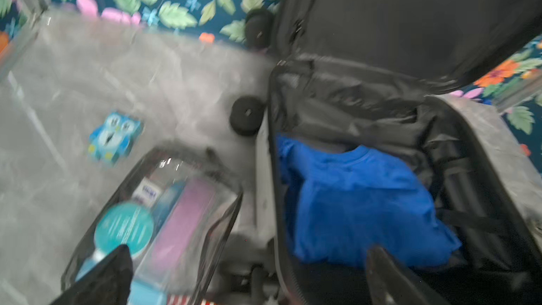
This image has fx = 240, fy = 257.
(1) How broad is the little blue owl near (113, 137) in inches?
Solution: 2.2
